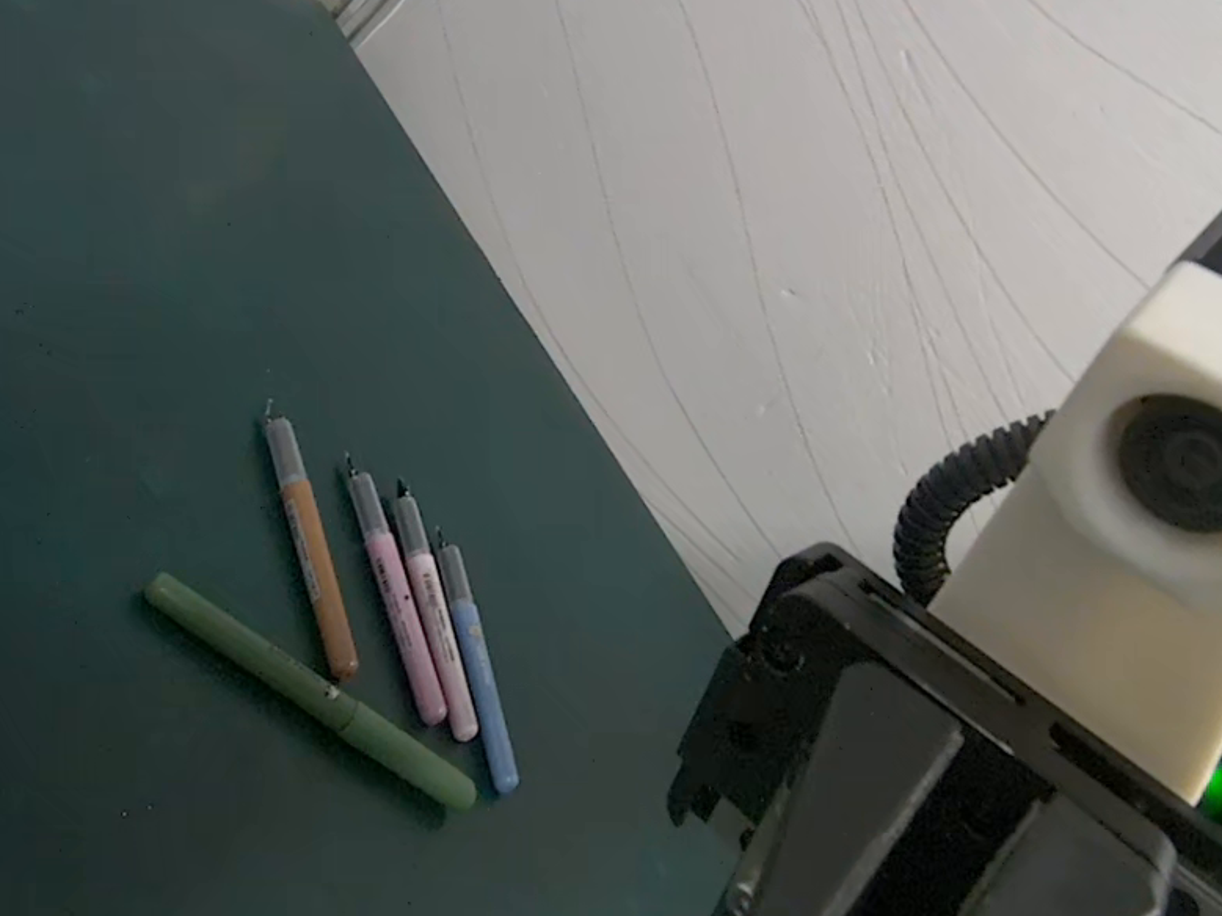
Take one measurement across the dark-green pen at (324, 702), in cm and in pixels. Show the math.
True size ≈ 13.7 cm
Edges: (149, 586), (474, 802)
Size in pixels = sqrt((474 - 149)^2 + (802 - 586)^2) = 390 px
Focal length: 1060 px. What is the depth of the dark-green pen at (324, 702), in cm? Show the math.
Depth = focal length * true size / size in pixels = 1060 * 13.7 / 390 = 37.2 cm
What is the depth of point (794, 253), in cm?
74.1
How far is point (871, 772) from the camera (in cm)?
15.5
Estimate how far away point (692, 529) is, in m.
0.774
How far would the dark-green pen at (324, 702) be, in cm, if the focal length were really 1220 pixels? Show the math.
Depth = focal length * true size / size in pixels = 1220 * 13.7 / 390 = 42.9 cm
